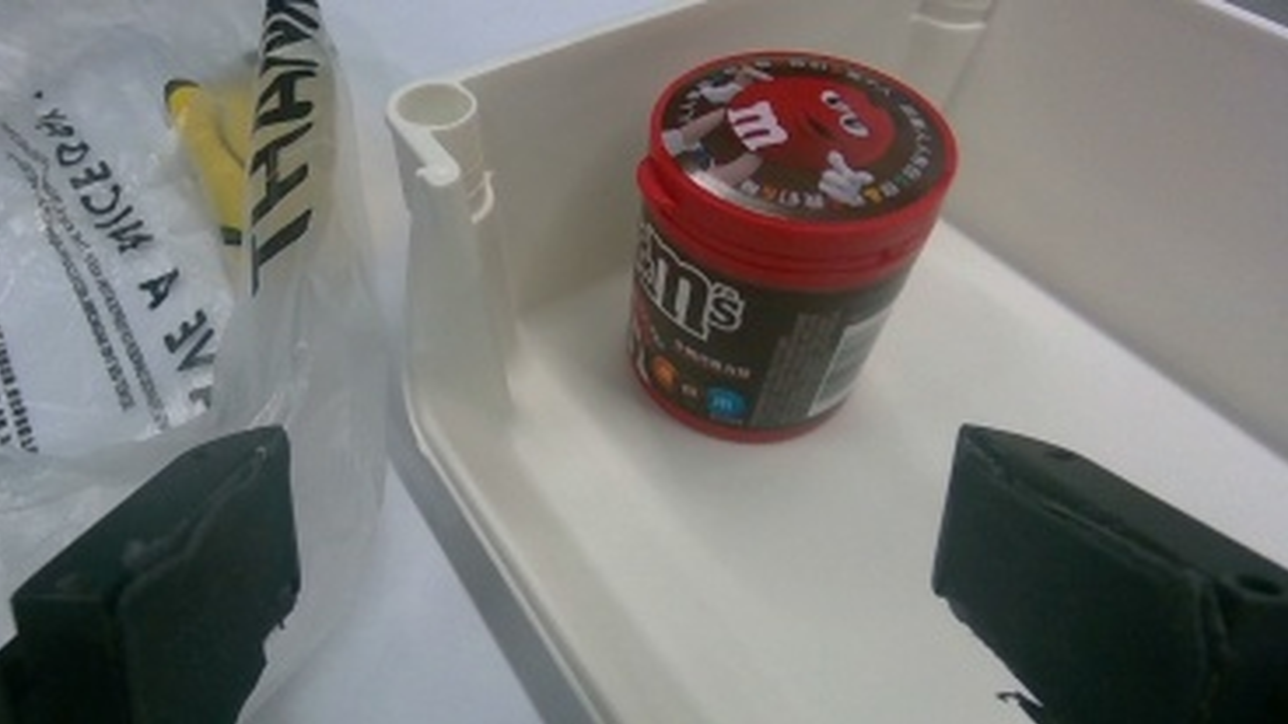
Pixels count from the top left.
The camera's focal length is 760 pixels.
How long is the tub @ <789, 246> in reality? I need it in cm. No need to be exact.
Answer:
9 cm
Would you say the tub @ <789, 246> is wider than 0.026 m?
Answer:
Yep
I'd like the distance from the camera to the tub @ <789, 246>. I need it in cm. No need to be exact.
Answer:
15 cm
